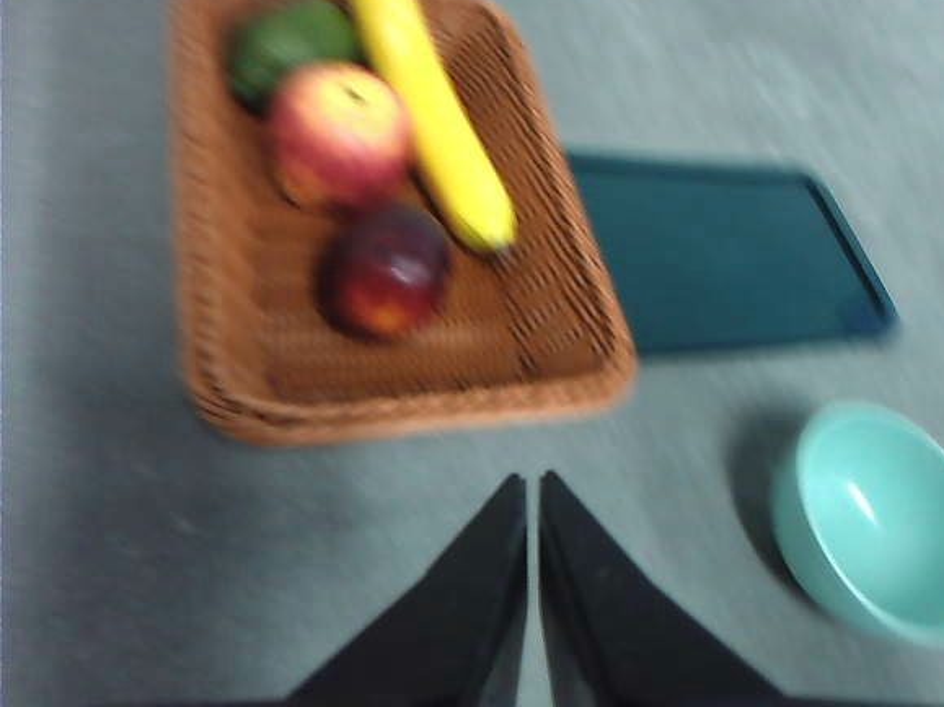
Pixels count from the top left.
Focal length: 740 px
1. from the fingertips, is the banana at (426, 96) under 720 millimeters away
Yes.
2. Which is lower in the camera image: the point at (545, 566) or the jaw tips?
The point at (545, 566).
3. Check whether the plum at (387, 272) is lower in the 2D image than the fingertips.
No.
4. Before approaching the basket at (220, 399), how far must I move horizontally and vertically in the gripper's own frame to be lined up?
116 millimeters to the left / 53 millimeters down.
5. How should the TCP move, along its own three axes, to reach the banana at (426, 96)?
60 millimeters to the left / 42 millimeters up / 319 millimeters forward.
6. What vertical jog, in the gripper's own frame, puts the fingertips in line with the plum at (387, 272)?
25 millimeters down.
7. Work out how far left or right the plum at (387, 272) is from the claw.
66 millimeters to the left.
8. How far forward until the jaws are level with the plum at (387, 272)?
Approximately 207 millimeters.
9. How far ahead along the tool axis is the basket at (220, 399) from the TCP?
Approximately 139 millimeters.
